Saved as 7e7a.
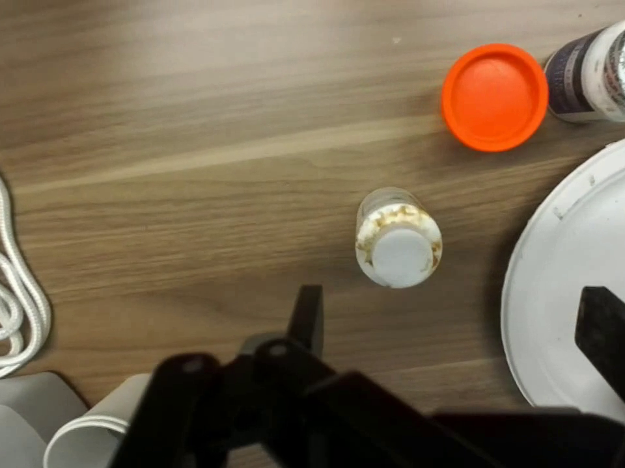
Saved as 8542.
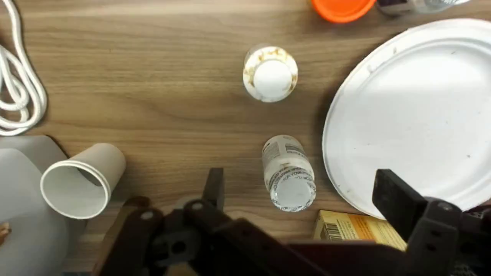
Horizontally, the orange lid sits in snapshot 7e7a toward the right.
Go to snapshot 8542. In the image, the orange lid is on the right.
